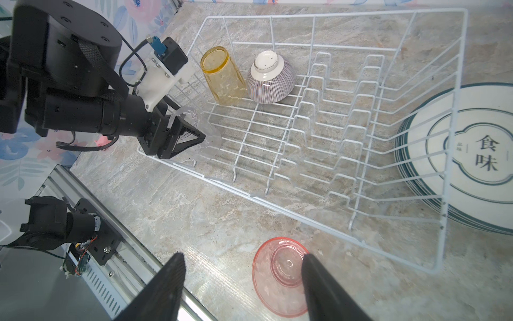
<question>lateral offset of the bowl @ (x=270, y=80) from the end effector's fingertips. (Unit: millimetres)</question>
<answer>60 millimetres right</answer>
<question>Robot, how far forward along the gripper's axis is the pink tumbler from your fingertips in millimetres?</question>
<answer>around 131 millimetres</answer>
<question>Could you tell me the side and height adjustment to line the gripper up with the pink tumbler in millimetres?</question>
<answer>62 millimetres right and 211 millimetres down</answer>
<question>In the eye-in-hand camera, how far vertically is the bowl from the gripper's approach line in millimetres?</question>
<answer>59 millimetres up</answer>
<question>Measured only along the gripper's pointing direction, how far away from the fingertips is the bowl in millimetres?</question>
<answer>around 325 millimetres</answer>
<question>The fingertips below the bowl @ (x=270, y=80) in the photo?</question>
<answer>yes</answer>
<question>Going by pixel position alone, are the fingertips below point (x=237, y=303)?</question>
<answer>no</answer>
